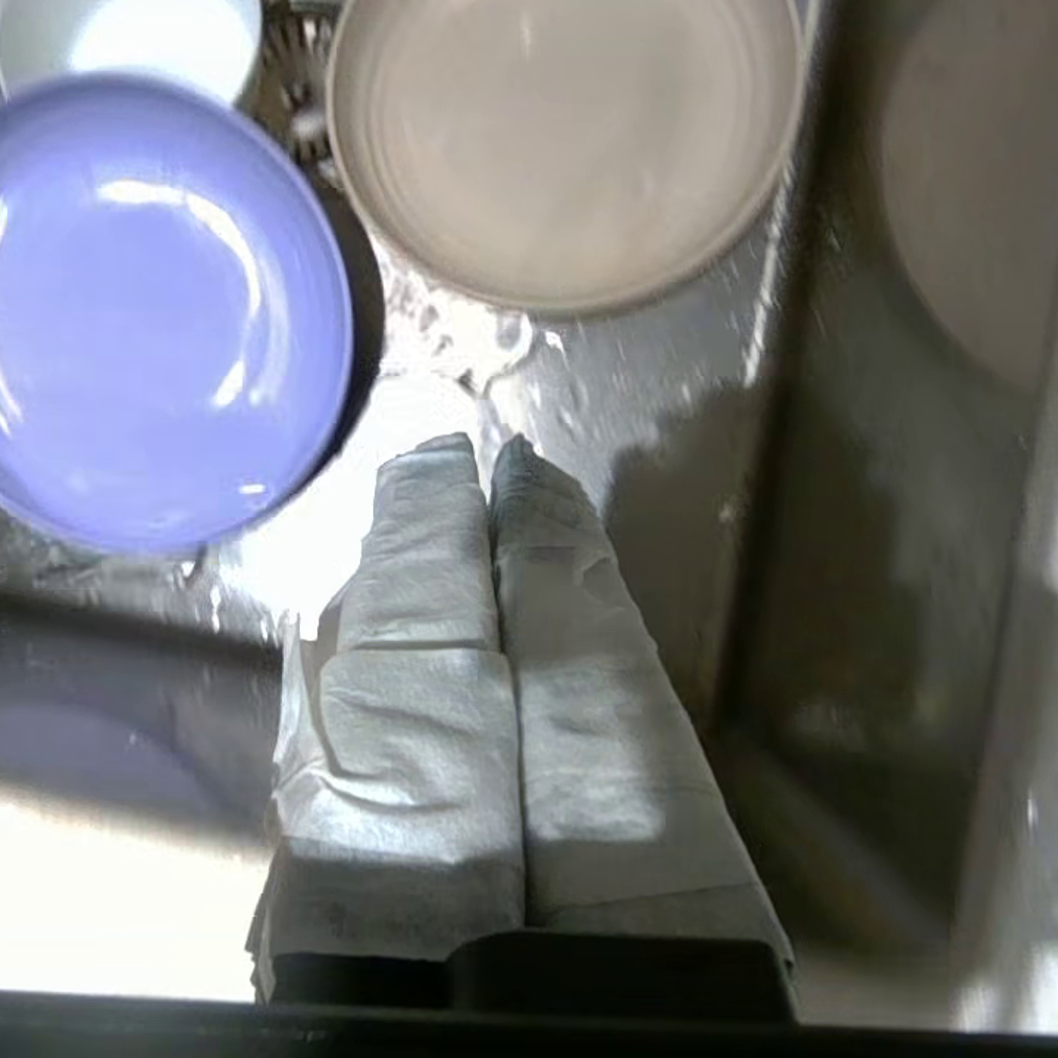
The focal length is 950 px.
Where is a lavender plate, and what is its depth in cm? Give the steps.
Location: (122, 310)
Opposite edges: (123, 74), (123, 553)
Apparent size = 553 - 74 = 479 px
True size ~ 19.1 cm
Distance from the camera = focal length * true size / apparent size = 950 * 19.1 / 479 = 37.9 cm
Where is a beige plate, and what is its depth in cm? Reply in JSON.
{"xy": [560, 146], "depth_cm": 42.0}
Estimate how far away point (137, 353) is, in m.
0.406
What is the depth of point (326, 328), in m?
0.388
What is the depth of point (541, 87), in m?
0.421
